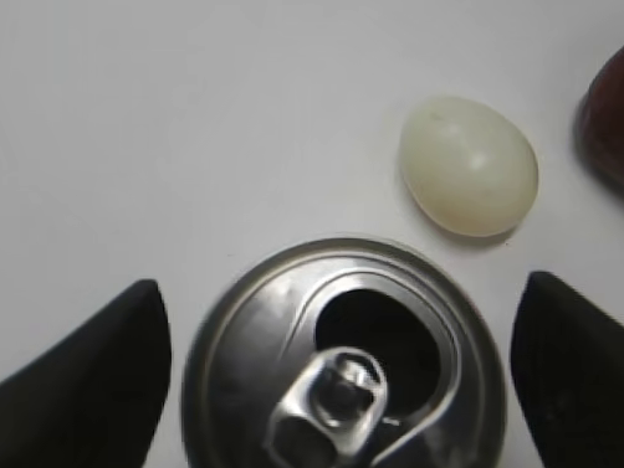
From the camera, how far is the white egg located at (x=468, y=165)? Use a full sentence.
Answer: From the lens, the white egg located at (x=468, y=165) is about 0.189 meters away.
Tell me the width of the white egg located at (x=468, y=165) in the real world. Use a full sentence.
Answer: Side to side, the width of the white egg located at (x=468, y=165) is about 0.050 meters.
